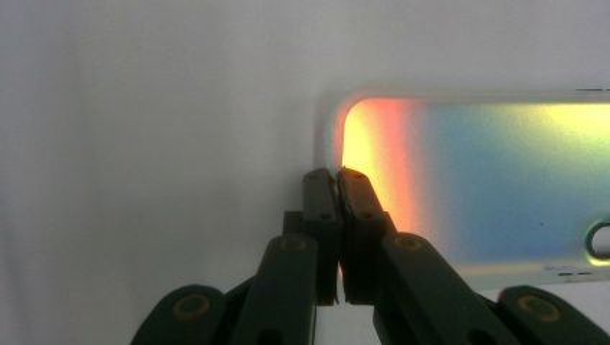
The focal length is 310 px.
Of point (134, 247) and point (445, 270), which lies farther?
point (134, 247)

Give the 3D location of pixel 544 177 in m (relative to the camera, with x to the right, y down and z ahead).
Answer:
(0.087, 0.002, 0.113)

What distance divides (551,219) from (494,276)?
31mm

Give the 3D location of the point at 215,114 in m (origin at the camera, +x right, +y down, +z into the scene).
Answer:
(-0.031, -0.020, 0.107)

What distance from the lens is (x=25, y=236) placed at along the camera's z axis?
4.12 inches

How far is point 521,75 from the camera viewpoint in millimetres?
109

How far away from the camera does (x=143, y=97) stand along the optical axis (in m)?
0.102

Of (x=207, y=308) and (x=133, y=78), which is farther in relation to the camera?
(x=133, y=78)

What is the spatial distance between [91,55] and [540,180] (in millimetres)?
158

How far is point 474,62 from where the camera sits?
0.120 meters

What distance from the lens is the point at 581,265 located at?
0.131 metres

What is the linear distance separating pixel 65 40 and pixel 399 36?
0.110 meters

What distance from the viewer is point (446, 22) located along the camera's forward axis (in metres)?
0.115

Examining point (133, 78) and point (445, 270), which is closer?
point (445, 270)

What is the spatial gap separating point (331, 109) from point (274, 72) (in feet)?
0.089

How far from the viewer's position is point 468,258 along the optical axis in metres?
0.117

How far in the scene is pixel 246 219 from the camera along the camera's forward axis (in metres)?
0.117
